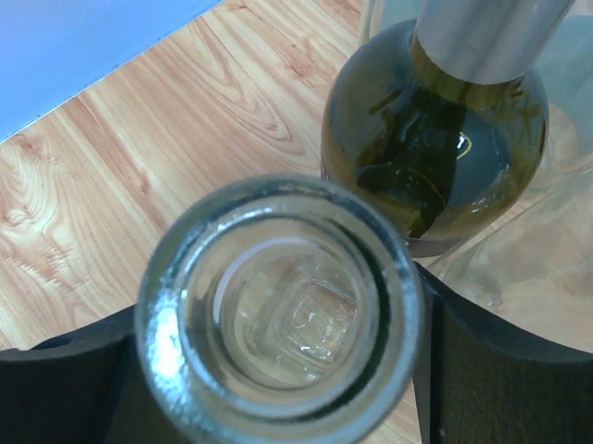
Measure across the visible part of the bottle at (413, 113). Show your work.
Physical size ~ 6.7 cm
Edge pixels: (329, 97), (545, 138)
Size in pixels = sqrt((545 - 329)**2 + (138 - 97)**2) = 220 px
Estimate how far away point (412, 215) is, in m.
0.12
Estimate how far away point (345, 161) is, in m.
0.13
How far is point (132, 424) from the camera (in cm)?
7.7
